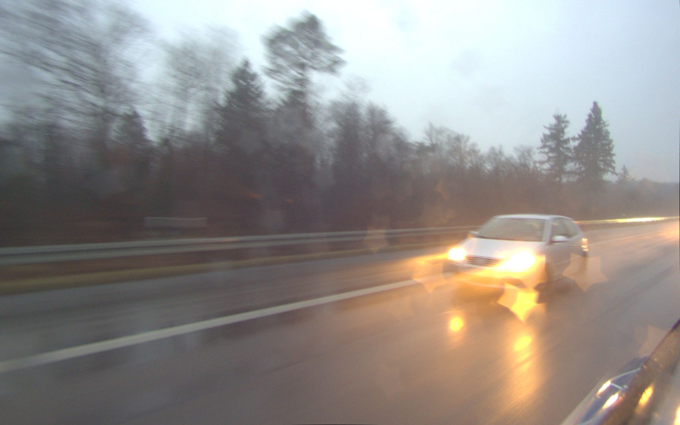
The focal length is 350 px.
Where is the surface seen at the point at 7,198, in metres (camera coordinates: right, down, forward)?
(-17.83, -0.51, 19.10)

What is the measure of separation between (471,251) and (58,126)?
43901 millimetres

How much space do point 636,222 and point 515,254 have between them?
47946 mm

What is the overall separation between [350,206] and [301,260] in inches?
825

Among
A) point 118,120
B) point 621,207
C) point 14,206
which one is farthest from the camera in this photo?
point 621,207

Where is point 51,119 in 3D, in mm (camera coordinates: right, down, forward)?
(-29027, -8712, 35944)

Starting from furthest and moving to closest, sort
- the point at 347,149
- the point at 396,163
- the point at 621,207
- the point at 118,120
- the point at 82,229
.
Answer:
1. the point at 621,207
2. the point at 396,163
3. the point at 347,149
4. the point at 118,120
5. the point at 82,229

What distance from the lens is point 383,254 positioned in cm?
1195

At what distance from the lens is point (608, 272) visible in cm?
833

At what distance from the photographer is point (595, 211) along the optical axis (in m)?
45.7

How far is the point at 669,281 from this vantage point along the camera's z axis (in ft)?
24.3

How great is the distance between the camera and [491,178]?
68.9 meters

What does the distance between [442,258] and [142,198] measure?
25099mm

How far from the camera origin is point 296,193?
3016cm

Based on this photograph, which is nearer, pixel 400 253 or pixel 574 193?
pixel 400 253

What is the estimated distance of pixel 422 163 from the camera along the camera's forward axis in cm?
4621

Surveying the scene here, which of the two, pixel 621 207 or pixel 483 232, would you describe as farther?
pixel 621 207

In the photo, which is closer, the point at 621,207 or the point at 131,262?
the point at 131,262

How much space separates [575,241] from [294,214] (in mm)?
20595

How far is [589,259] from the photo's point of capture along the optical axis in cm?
783

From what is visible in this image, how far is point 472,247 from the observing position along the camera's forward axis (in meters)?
6.89

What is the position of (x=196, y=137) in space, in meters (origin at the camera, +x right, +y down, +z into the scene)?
(-12.71, -6.19, 32.12)

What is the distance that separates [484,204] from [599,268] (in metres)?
45.2
